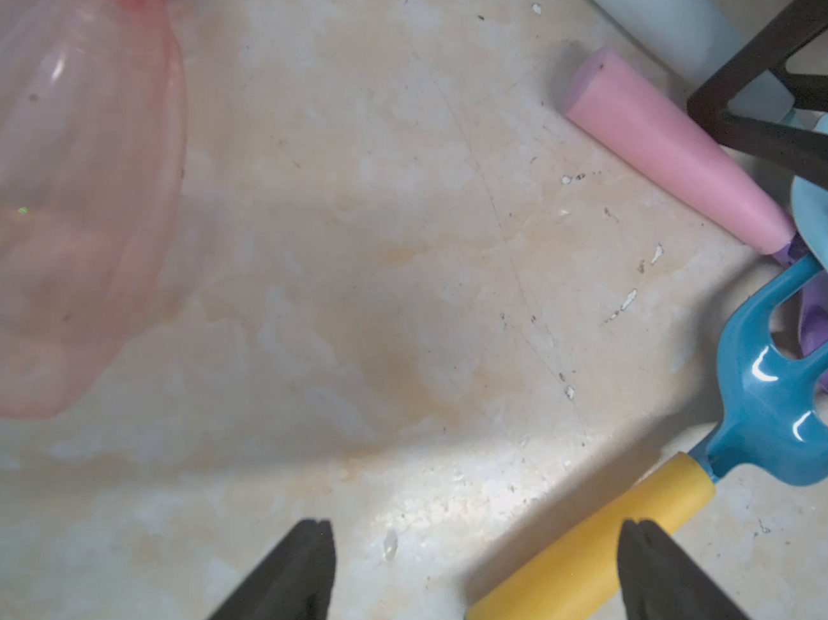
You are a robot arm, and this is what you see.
To move the pink handle @ column 612, row 103 farther from the middle of the picture, which way would it have to go, left or right?
[1] left
[2] right
-> 2
Compared with the pink handle @ column 612, row 103, does the yellow handle @ column 540, row 605 have more room between it and the photo's top edge?
[1] yes
[2] no
-> 1
Should a rope on the yellow handle @ column 540, row 605 be pulled leftwards to centre it in the frame?
[1] yes
[2] no
-> 1
Would turning the camera left reduce the error in centring the yellow handle @ column 540, row 605?
[1] yes
[2] no
-> 2
